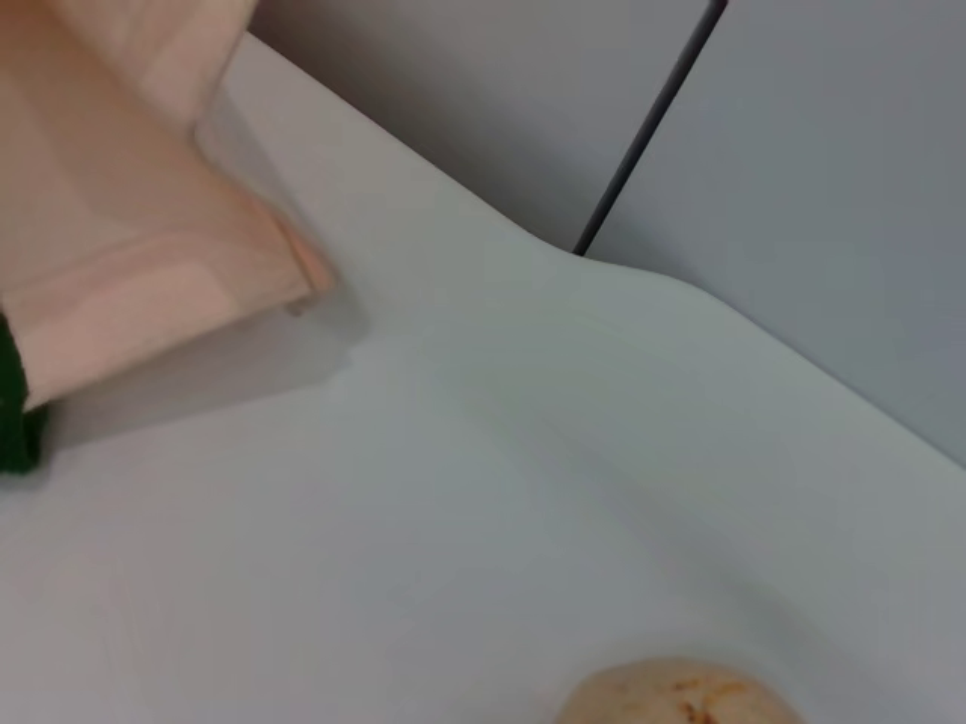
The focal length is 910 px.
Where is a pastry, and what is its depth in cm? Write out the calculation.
Pixel: (678, 696)
Edge pixels: (572, 690), (775, 690)
Apparent size = 775 − 572 = 203 px
Actual size ≈ 5.0 cm
Distance = focal length × actual size ÷ apparent size = 910 × 5.0 ÷ 203 = 22.4 cm
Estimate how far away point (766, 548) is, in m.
0.24
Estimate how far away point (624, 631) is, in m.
0.22
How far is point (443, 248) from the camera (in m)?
0.27
